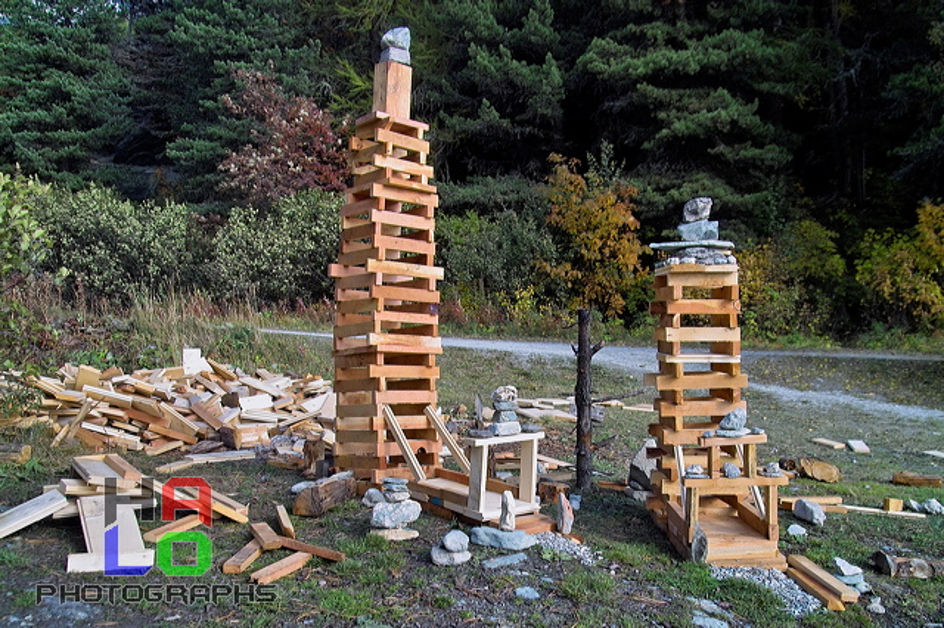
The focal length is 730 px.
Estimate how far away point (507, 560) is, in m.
4.24
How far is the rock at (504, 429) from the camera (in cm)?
489.1
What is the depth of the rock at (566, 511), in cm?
477.7
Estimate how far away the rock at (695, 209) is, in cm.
531.6
